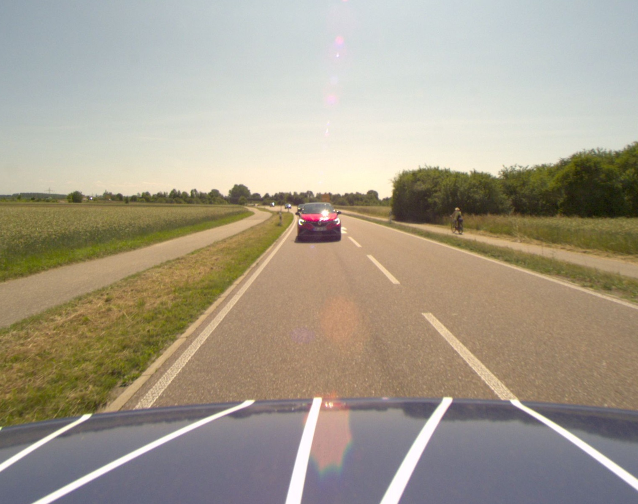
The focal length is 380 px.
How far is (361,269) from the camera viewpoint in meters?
9.52

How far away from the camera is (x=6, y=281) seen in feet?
30.5

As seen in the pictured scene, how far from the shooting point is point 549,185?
3842cm

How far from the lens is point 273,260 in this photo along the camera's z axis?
38.1ft

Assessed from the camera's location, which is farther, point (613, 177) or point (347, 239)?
point (613, 177)

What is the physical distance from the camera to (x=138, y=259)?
13463 millimetres

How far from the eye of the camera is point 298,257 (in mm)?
11953

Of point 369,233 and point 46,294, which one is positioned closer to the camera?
point 46,294

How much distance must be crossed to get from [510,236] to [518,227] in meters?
0.68

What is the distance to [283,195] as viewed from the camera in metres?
55.6

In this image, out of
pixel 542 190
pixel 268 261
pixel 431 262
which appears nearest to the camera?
pixel 431 262

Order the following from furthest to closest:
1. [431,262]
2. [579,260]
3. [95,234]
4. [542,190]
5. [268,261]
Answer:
[542,190], [95,234], [579,260], [268,261], [431,262]

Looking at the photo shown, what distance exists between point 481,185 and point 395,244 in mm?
23602

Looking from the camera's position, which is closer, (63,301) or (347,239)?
(63,301)

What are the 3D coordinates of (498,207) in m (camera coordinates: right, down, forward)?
(15.77, -4.00, 33.68)

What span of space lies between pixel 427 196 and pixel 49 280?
33.4 metres

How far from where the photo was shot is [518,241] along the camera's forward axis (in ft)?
66.2

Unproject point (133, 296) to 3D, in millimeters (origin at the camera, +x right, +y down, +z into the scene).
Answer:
(-3500, 818, 7394)

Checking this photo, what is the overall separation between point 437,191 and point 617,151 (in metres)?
18.4

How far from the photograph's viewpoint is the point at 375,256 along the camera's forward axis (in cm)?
1167

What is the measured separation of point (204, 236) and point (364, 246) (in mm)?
11545

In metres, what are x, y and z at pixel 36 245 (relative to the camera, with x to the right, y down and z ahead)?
(-8.66, -0.24, 11.82)

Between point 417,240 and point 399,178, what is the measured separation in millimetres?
27131
